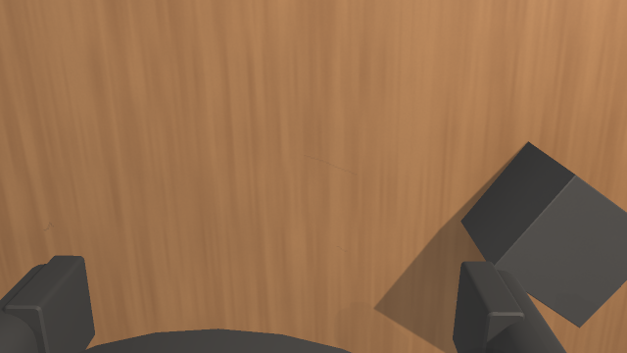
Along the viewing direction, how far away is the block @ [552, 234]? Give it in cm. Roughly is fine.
About 19 cm
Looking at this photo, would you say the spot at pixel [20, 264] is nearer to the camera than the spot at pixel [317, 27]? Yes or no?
No
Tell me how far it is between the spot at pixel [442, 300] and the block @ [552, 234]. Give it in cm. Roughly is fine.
About 7 cm
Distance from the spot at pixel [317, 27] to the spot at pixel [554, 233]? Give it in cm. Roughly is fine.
About 11 cm
